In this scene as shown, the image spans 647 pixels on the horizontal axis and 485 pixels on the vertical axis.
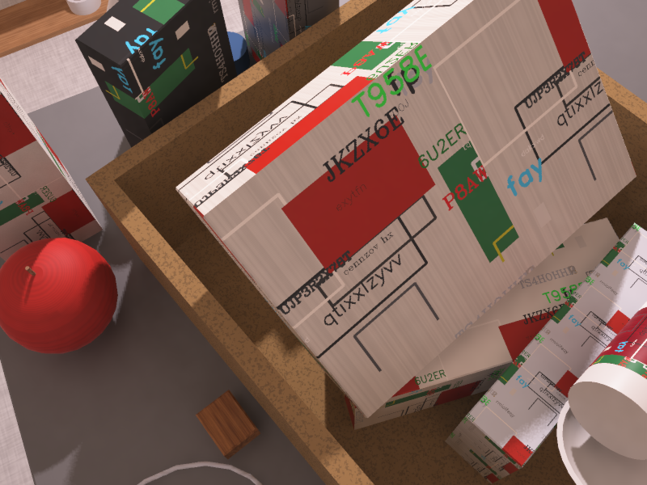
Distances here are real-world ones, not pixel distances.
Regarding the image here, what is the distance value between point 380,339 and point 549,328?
0.106 meters

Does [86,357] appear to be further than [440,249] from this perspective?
Yes

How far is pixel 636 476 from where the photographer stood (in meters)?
0.347

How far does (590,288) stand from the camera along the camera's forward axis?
394 mm

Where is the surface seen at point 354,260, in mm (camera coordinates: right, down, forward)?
(16, 9, 335)

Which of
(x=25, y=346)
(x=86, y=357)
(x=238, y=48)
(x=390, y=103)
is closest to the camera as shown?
(x=390, y=103)

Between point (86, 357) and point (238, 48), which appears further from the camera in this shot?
point (238, 48)

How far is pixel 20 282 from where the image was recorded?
0.424 m

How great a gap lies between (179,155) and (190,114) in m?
0.028

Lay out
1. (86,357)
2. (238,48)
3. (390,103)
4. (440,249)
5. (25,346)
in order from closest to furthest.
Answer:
(390,103) < (440,249) < (25,346) < (86,357) < (238,48)

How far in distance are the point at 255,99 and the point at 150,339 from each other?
193 mm

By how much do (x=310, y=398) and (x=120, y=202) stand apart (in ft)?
0.612

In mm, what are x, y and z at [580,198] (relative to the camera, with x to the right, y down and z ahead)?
(153, -26, 387)

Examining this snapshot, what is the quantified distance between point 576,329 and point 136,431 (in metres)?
0.299

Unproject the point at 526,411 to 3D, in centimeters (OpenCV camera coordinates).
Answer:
(11.3, 9.4, 36.3)

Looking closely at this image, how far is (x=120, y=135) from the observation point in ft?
1.853

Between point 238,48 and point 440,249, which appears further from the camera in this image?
point 238,48

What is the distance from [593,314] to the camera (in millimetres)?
386

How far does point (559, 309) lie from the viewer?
0.390m

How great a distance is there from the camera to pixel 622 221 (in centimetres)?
48.5

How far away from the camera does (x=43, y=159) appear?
428mm

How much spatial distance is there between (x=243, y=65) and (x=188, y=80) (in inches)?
6.25

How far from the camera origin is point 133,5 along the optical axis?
39.3 centimetres
